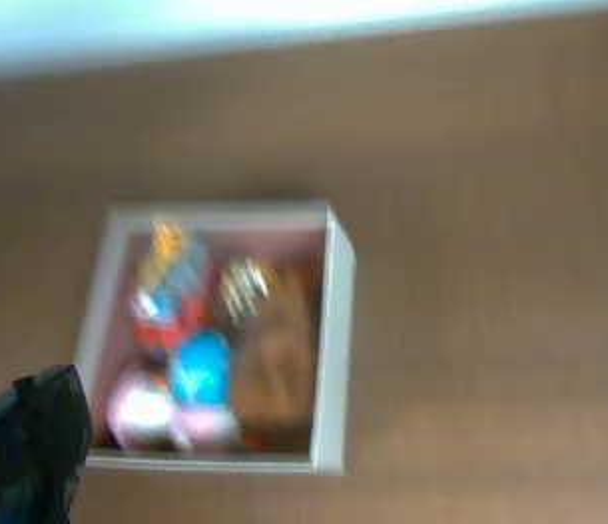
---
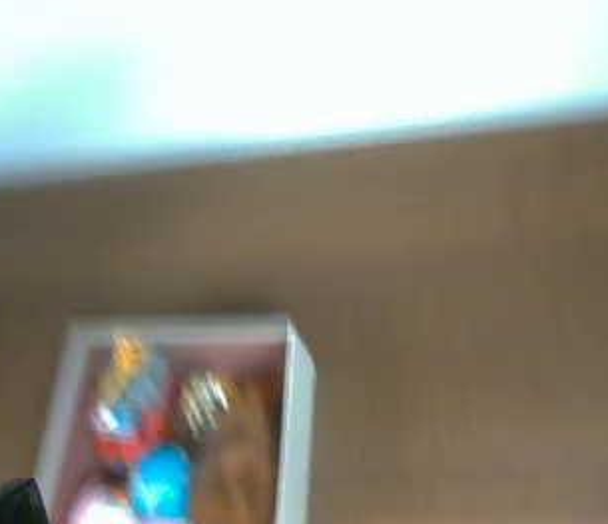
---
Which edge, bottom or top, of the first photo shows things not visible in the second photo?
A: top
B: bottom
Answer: B
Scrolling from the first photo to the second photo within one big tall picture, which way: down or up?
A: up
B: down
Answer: A
